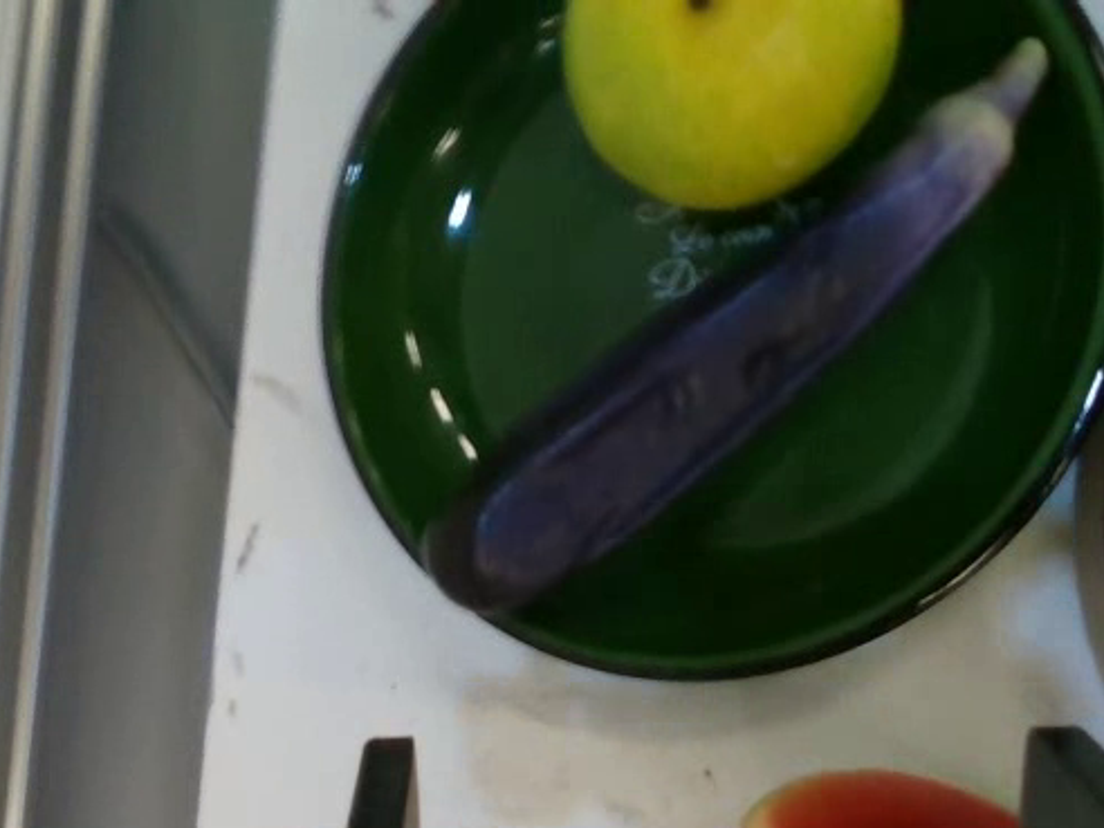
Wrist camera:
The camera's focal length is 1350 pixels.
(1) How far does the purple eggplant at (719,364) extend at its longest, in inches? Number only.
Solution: 7.6
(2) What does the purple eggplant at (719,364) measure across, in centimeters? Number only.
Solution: 3.4
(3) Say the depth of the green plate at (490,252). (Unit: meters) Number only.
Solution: 0.423
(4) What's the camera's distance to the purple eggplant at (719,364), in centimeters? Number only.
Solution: 35.6
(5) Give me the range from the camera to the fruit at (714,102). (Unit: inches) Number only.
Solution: 12.8
